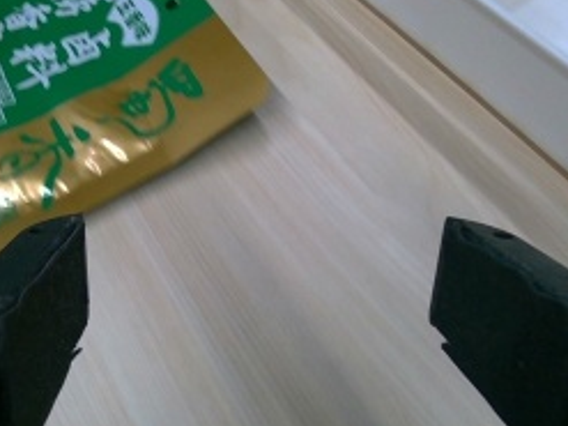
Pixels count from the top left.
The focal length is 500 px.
1. Does the camera see the spot at column 150, row 176 from a shorter distance than the spot at column 343, row 411?
Nope
2. Does the camera see the spot at column 3, row 291 from a shorter distance than the spot at column 178, row 374?
Yep
3. Does the camera see the spot at column 263, row 413 from a shorter distance than the spot at column 415, row 125?
Yep
